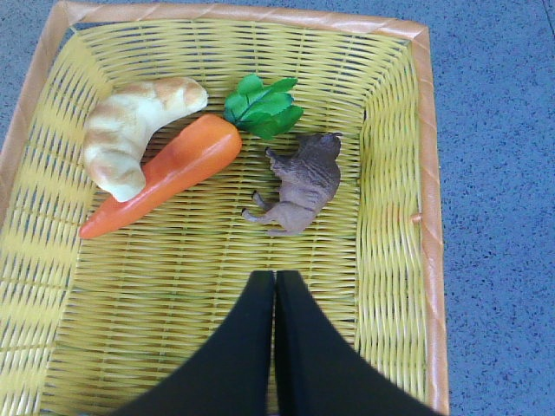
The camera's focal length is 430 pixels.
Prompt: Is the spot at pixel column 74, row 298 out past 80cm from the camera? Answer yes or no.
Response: No.

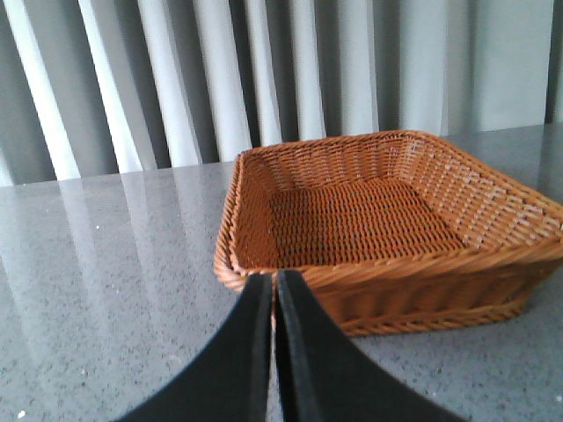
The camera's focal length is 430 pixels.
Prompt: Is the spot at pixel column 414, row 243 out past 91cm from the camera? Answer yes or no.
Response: No.

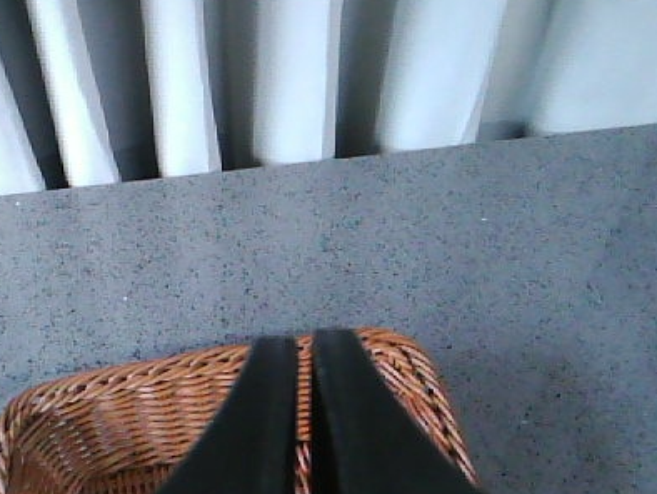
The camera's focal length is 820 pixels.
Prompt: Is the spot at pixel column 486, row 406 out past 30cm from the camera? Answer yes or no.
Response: Yes.

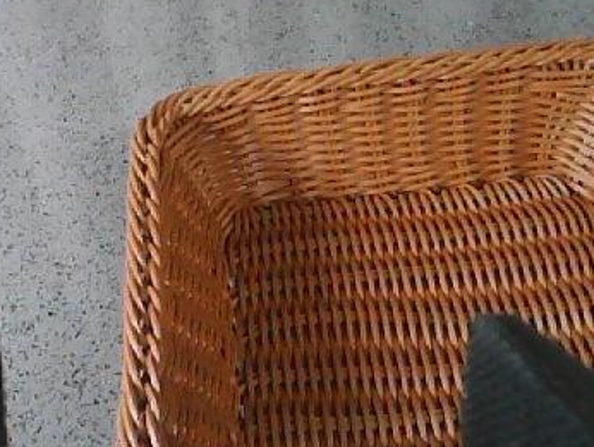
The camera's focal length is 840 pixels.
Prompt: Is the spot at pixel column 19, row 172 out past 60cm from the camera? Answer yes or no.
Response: No.

